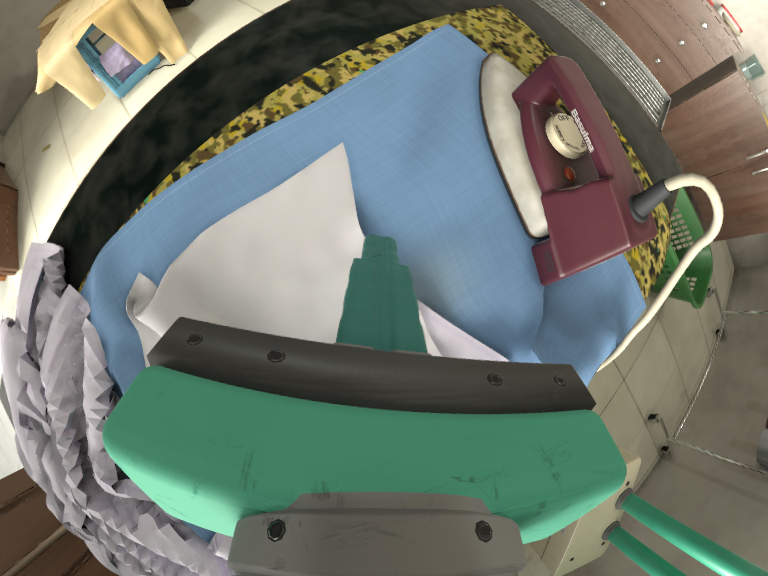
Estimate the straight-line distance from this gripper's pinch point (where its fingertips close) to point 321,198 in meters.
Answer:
0.084

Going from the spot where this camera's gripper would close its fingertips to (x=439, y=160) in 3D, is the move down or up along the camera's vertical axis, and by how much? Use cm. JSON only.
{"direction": "up", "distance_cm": 9.6}

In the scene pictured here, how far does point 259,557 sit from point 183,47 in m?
1.690

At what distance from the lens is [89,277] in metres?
0.218

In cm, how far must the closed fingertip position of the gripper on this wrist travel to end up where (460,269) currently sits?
9.0

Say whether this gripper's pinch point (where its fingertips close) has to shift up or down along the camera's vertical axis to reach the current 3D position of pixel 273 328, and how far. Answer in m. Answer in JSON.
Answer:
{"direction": "down", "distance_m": 0.060}

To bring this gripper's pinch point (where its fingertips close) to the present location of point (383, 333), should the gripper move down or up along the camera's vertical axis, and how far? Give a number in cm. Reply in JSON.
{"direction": "down", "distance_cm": 4.2}

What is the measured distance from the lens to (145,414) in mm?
44

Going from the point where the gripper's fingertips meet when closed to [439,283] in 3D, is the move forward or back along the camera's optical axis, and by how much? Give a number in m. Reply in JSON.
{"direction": "forward", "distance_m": 0.050}

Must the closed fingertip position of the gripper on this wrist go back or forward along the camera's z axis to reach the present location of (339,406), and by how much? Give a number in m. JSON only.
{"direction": "back", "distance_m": 0.146}

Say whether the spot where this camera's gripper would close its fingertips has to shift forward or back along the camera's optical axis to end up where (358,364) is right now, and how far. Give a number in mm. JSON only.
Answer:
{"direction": "back", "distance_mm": 133}

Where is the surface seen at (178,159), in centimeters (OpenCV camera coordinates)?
(-21.3, -13.3, 23.8)

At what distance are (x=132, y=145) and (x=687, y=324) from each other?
2272 mm

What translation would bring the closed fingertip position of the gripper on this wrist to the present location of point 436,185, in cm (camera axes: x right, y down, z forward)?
(5.2, -6.9, 5.4)

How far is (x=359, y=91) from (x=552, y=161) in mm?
198

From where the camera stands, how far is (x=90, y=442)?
17.6 centimetres

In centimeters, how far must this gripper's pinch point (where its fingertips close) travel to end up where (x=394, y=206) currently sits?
6.9

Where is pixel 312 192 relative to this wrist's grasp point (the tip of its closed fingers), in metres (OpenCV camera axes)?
(-0.059, -0.059, 0.041)

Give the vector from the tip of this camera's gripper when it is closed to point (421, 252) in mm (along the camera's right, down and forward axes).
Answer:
(36, -6, 50)

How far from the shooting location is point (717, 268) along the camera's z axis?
45.99 inches
